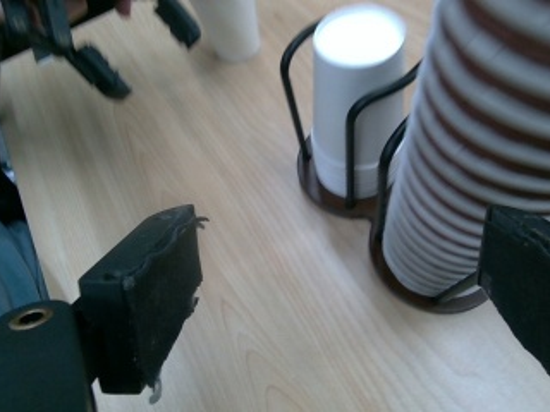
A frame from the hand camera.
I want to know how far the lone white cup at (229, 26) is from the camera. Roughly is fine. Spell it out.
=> Sixteen inches
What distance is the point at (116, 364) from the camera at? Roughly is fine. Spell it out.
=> Three inches
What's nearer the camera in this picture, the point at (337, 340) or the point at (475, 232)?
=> The point at (475, 232)
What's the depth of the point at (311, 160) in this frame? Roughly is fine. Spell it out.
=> Fourteen inches
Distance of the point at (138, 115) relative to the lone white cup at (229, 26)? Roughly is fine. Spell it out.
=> Six inches
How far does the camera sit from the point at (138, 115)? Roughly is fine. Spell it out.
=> Seventeen inches
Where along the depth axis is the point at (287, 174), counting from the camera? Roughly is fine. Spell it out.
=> Fourteen inches
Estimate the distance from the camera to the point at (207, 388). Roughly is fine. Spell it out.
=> Eleven inches
